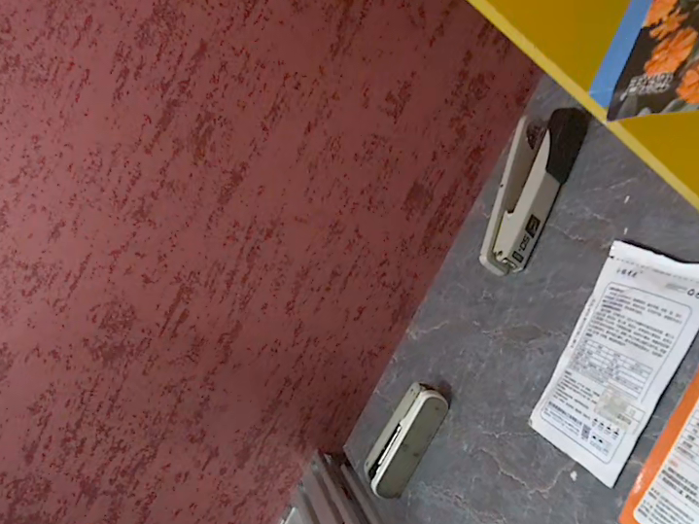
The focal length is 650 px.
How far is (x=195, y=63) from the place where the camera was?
697mm

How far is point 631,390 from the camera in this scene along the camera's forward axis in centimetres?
40.1

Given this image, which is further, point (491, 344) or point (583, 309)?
point (491, 344)

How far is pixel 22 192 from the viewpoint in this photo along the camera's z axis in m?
0.676

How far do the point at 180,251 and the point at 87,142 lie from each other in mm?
123

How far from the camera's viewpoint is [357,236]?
76.9 cm

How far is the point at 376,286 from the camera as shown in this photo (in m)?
0.786

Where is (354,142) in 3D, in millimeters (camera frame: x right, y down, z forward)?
(12, -117, 751)

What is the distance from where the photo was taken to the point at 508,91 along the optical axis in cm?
79.1

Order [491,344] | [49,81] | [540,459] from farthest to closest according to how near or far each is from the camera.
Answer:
[49,81] > [491,344] > [540,459]

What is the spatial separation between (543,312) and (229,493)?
451 mm

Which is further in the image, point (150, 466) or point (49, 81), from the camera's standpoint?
point (150, 466)

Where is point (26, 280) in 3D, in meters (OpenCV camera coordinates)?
(-0.306, 0.024, 0.689)

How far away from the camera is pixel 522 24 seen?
334mm

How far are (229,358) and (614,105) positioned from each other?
54.0cm

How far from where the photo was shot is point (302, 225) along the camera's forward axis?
2.461 feet

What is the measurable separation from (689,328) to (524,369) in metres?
0.156

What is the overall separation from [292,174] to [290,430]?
10.96 inches

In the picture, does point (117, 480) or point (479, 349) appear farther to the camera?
point (117, 480)

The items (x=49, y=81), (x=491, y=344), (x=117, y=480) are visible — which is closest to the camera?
(x=491, y=344)

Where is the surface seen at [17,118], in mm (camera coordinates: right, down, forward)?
(-294, -114, 666)

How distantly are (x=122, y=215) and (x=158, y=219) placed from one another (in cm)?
3.3

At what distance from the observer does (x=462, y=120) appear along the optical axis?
2.561 ft
